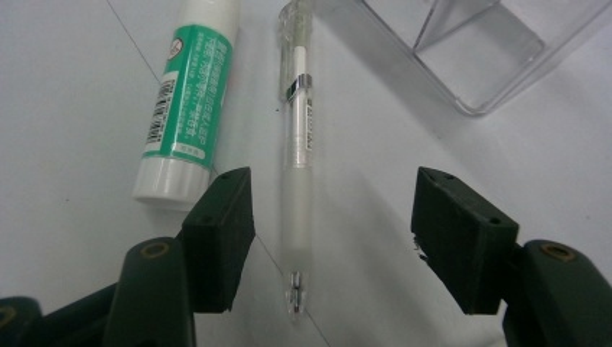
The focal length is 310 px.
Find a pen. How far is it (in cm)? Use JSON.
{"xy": [287, 18], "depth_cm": 15.5}
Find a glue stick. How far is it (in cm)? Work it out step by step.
Pixel: (171, 185)
Endpoints: (159, 93), (219, 109)
Apparent span = sqrt((219 - 159)**2 + (109 - 93)**2) = 62 px
Physical span ~ 2.2 cm
Distance from the camera = focal length * physical span / apparent span = 310 * 2.2 / 62 = 11.0 cm
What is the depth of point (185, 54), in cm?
12.0
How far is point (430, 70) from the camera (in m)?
0.145
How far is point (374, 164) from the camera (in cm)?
13.3
